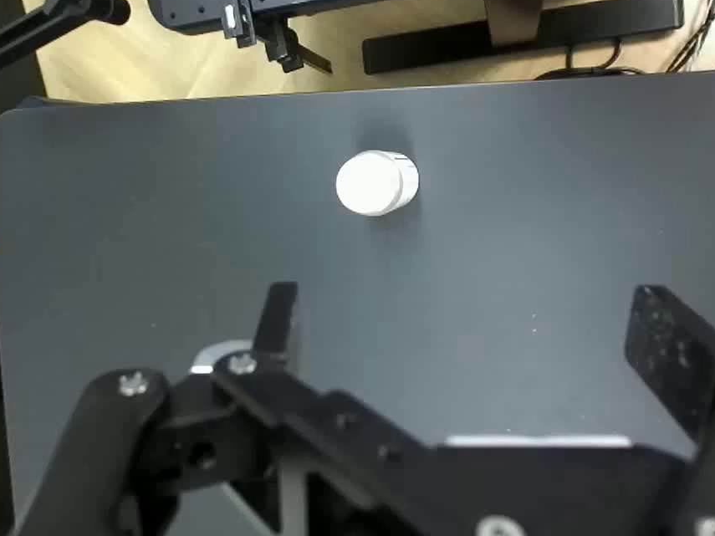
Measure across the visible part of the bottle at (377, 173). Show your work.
Real span ≈ 4.9 cm
Edge pixels: (377, 150), (377, 216)
Apparent span = 216 - 150 = 66 px
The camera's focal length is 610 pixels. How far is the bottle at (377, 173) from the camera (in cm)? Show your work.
Depth = focal length × real span / apparent span = 610 × 4.9 / 66 = 45.3 cm
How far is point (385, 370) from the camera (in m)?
0.576
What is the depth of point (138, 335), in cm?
64.1
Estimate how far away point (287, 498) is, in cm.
9.7
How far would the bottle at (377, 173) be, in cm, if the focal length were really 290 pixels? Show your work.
Depth = focal length × real span / apparent span = 290 × 4.9 / 66 = 21.5 cm
